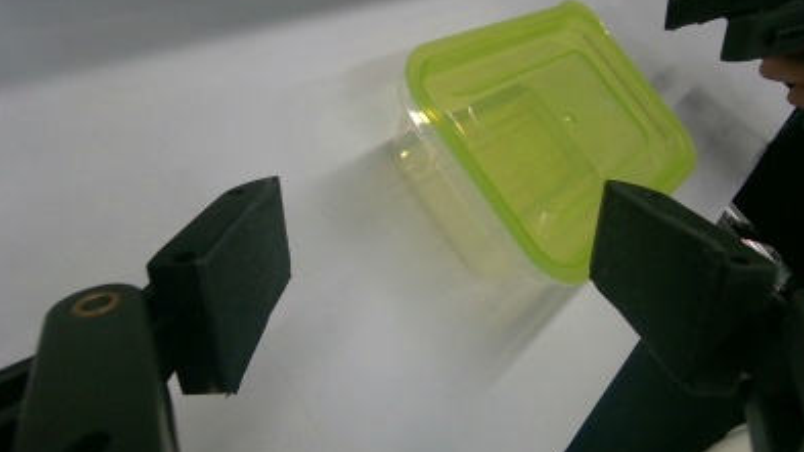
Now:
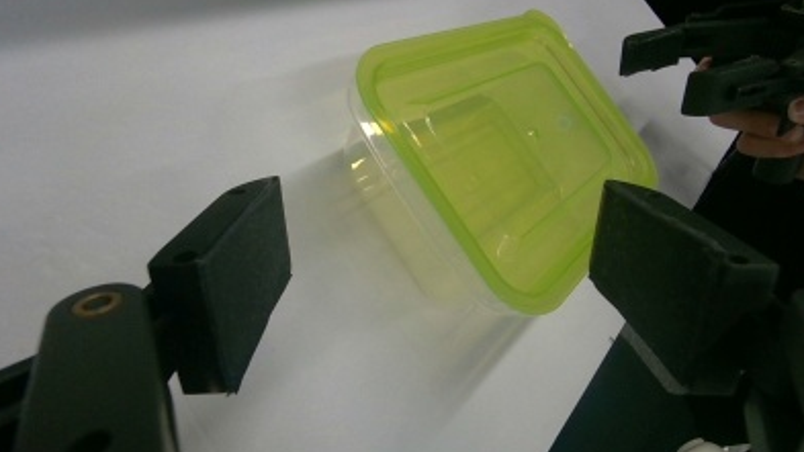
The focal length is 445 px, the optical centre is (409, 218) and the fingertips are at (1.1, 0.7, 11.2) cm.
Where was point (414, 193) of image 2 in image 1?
[460, 175]
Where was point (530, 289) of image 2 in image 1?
[571, 261]
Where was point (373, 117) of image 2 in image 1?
[421, 109]
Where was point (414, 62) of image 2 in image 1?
[458, 57]
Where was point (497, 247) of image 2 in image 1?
[537, 224]
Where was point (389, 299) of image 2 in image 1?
[436, 274]
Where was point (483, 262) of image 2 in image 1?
[525, 239]
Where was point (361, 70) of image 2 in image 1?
[409, 67]
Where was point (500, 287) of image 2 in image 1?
[541, 260]
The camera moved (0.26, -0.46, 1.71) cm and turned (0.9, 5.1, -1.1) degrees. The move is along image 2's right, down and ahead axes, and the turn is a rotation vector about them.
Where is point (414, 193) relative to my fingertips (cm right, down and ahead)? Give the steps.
In image 1: (460, 175)
Lens distortion: small
Without the rotation = (460, 175) rotated by (-0.9, -5.1, 1.1) degrees = (421, 183)
Shift in y = 183 - 193 = -10 px
Pixels from centre = 183 - 218 = -35 px
Depth = (focal length * move down - pixels from centre * move ahead) / shift = (445 * (-0.46) - (-35) * 1.71) / (-10) = (-204.7 - (-59.85)) / (-10) = -144.85 / (-10) = 14.5 cm
Right of the camera = (x - centre x) * depth / focal length = (414 - 409) * 14.5 / 445 = 0.2 cm
Down from the camera = (y - centre y) * depth / focal length = (193 - 218) * 14.5 / 445 = -0.8 cm
Offset = (right, down, depth) - fingertips = (0.2, -0.8, 14.5) - (1.1, 0.7, 11.2) = (-0.9, -1.5, 3.3) cm
Between the fingers? no
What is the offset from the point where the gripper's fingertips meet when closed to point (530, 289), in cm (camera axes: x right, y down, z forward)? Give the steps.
In image 1: (571, 261)
Lens distortion: small
Without the rotation = (571, 261) rotated by (-0.9, -5.1, 1.1) degrees = (527, 269)
Shift in y = 269 - 289 = -20 px
Pixels from centre = 269 - 218 = 51 px
Depth = (focal length * move down - pixels from centre * move ahead) / shift = (445 * (-0.46) - 51 * 1.71) / (-20) = (-204.7 - 87.21) / (-20) = -291.91 / (-20) = 14.6 cm
Right of the camera = (x - centre x) * depth / focal length = (530 - 409) * 14.6 / 445 = 4.0 cm
Down from the camera = (y - centre y) * depth / focal length = (289 - 218) * 14.6 / 445 = 2.3 cm
Offset = (right, down, depth) - fingertips = (4.0, 2.3, 14.6) - (1.1, 0.7, 11.2) = (2.9, 1.6, 3.4) cm
Between the fingers? no
